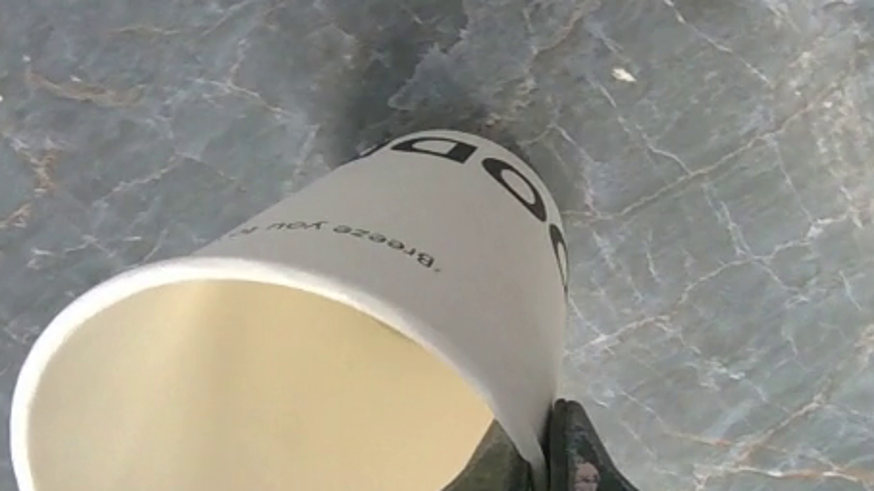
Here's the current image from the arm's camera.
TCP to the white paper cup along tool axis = 0.8 in
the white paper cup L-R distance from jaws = Left 2.3 in
